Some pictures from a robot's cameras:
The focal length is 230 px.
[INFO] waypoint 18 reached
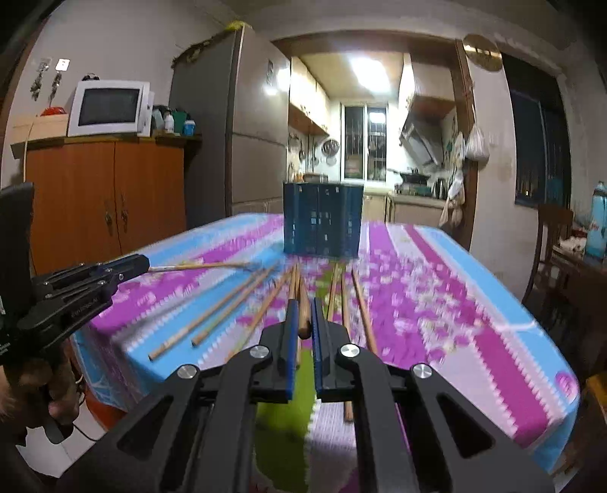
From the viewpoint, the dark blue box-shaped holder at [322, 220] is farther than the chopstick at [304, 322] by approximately 0.307 m.
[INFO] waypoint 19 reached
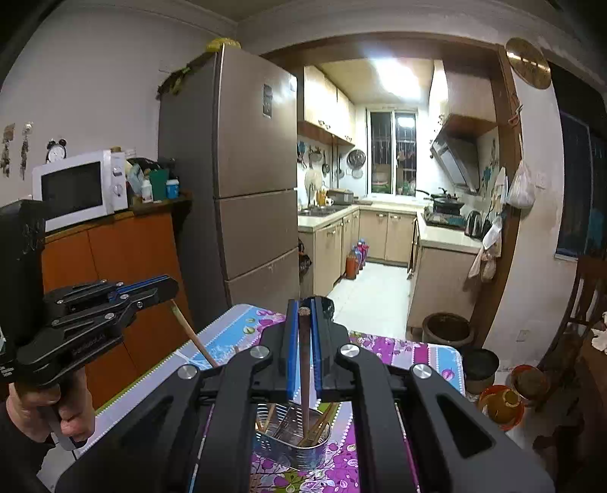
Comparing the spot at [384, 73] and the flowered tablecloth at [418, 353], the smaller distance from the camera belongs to the flowered tablecloth at [418, 353].
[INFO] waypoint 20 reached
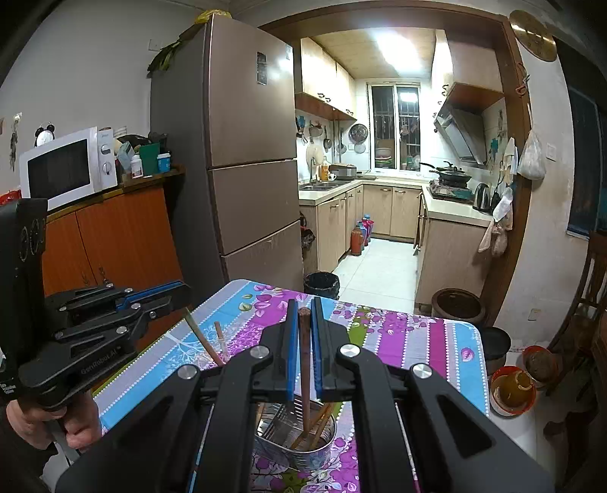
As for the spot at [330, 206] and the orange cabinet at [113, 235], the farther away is the spot at [330, 206].
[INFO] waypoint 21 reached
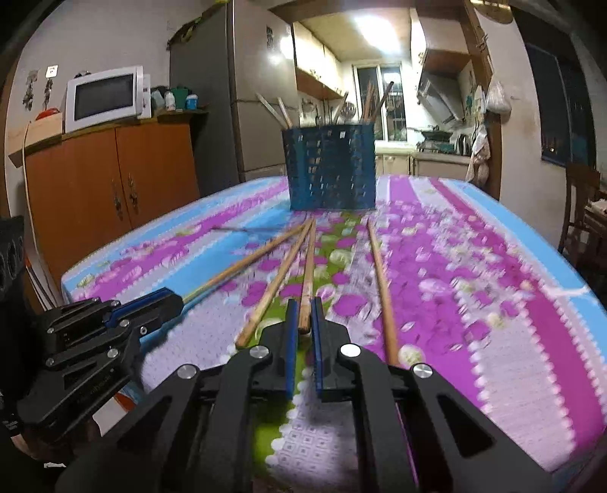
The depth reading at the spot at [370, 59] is 2.561 m.
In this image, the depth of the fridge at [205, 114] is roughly 0.973 m.
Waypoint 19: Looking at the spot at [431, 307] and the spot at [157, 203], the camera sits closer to the spot at [157, 203].
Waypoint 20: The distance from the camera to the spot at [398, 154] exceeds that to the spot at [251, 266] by 1.979 m.
